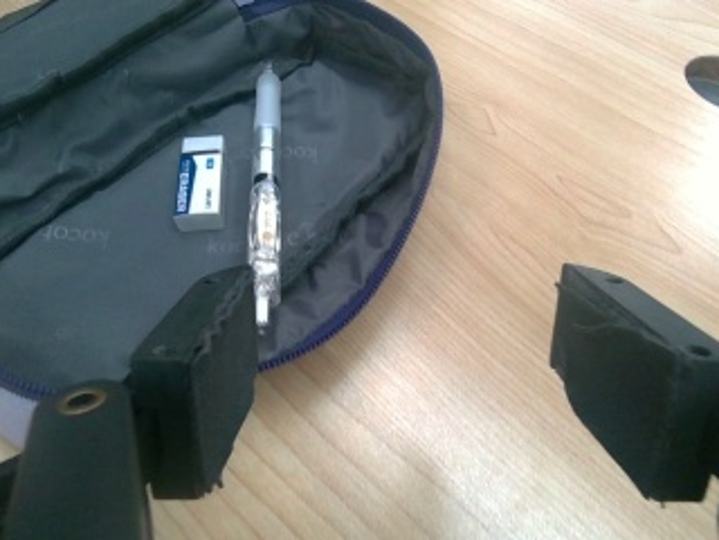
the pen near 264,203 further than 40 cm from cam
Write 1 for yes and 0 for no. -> 0
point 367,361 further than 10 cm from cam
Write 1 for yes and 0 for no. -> 1
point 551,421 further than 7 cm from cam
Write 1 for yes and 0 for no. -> 1
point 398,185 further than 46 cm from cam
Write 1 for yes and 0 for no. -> 0
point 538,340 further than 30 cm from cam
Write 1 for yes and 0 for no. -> 0
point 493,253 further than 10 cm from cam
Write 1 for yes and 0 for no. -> 1
